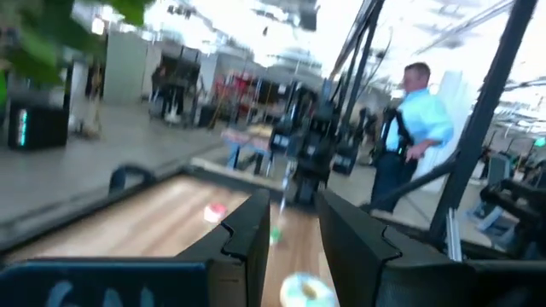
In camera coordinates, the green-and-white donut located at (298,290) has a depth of 0.38 metres.
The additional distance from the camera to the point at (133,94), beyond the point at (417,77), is 2.68 metres.
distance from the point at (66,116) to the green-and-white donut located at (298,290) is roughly 3.56 metres
